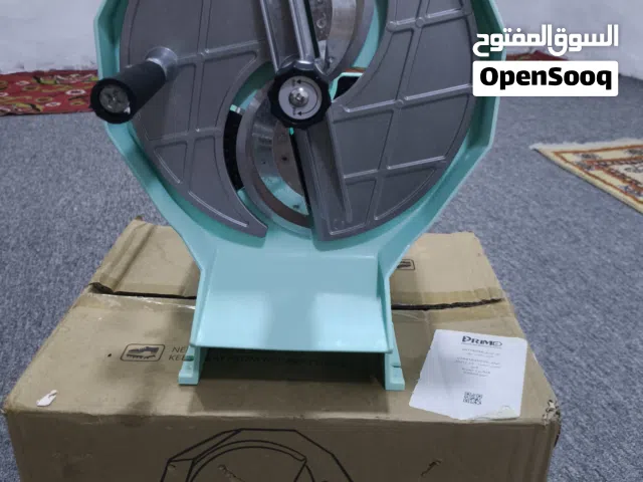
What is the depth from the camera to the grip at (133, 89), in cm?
40.8
